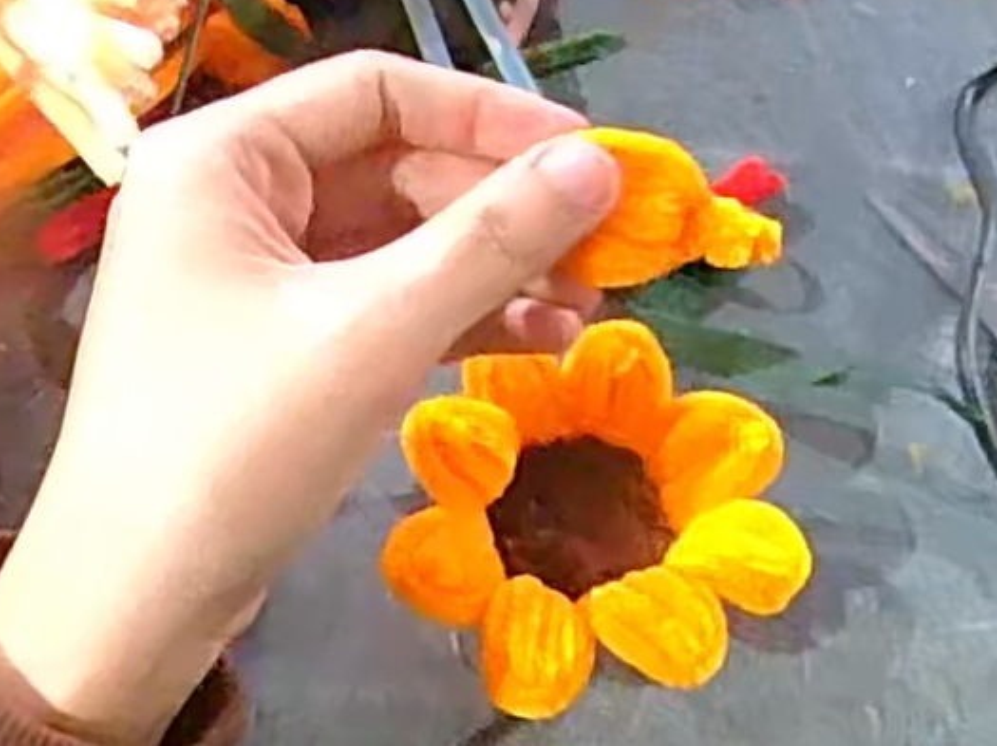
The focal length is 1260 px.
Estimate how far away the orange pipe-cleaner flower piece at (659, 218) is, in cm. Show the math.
Edges: (563, 260), (779, 258)
Physical size ≈ 3.9 cm
Size in pixels = sqrt((779 - 563)^2 + (260 - 258)^2) = 216 px
Distance = focal length * physical size / size in pixels = 1260 * 3.9 / 216 = 22.8 cm
